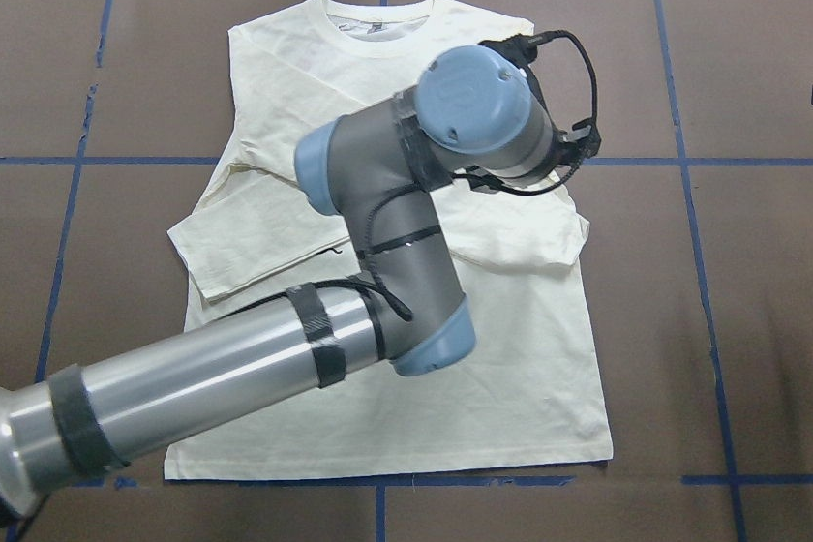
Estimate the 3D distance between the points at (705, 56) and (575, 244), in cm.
36.7
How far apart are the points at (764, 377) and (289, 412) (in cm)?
55.9
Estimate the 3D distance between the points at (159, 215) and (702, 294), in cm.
68.9
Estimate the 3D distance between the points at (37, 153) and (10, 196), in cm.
6.8
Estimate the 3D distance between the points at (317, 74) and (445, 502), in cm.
57.9
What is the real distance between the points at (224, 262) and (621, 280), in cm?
49.5
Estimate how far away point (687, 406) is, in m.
0.789
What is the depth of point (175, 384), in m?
0.469
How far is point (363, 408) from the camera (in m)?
0.783
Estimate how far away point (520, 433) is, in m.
0.776
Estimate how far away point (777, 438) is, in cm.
77.9
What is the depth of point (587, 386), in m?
0.791
